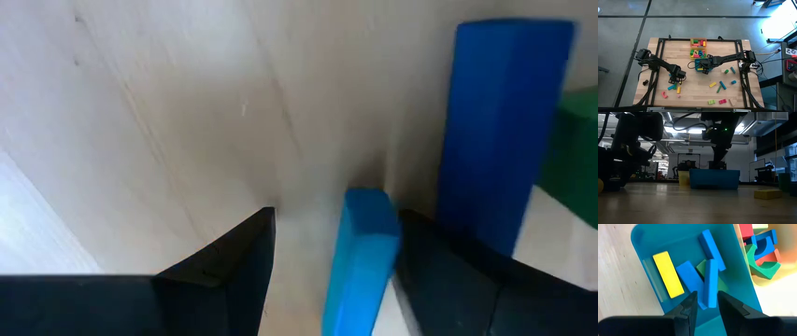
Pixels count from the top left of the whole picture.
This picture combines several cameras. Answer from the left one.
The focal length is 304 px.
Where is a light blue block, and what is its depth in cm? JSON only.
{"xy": [360, 266], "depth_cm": 9.2}
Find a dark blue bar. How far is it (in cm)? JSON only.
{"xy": [505, 121], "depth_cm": 7.5}
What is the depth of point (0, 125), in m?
0.095
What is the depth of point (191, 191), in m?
0.106
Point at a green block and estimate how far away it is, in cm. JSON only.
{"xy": [579, 140], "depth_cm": 8.1}
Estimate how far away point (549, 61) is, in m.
0.068
